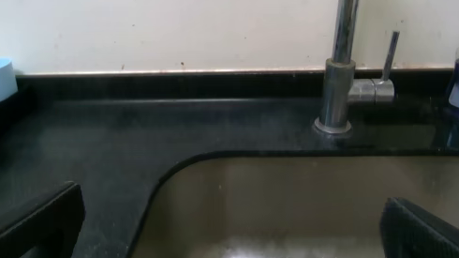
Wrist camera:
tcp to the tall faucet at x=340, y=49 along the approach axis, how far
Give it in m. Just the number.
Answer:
0.302
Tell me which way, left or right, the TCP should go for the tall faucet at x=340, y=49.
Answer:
right
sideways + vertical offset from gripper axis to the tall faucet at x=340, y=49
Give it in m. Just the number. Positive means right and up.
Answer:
0.131, -0.052
